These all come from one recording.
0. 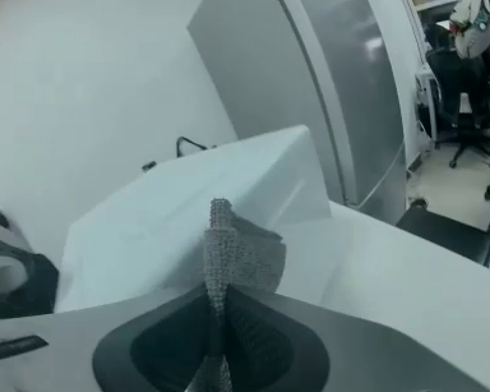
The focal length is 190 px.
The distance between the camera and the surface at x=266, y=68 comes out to 616mm.
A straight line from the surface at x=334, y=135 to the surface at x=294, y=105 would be 176mm long.
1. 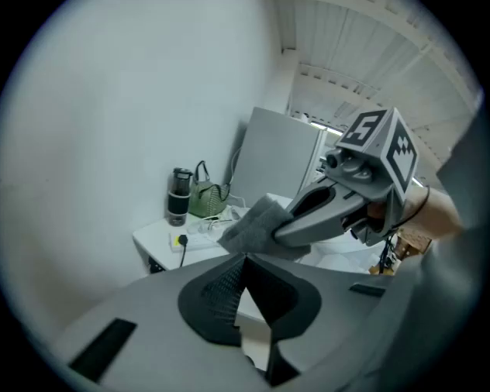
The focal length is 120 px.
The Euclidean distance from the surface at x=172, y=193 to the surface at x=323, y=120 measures 4569mm.
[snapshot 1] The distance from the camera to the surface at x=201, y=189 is 660mm.
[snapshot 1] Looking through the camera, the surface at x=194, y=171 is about 683mm away.
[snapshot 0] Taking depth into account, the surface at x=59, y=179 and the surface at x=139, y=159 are 488mm apart.
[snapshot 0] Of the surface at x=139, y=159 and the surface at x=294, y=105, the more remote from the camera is the surface at x=139, y=159.
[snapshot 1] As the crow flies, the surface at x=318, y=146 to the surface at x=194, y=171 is 956mm.
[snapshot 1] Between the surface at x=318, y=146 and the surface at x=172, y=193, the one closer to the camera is the surface at x=172, y=193.
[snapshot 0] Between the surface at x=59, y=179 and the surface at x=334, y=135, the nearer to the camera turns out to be the surface at x=334, y=135.
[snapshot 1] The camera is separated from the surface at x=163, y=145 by 422mm.
